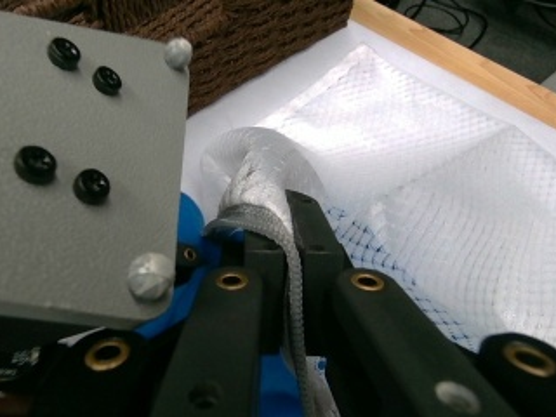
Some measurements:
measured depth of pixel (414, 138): 28.2 cm
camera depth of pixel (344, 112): 28.9 cm
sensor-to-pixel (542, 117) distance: 33.2 cm
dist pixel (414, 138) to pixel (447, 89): 6.7 cm
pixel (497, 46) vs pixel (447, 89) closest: Pixel (447, 89)
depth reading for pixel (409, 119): 28.9 cm
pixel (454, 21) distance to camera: 153.0 cm
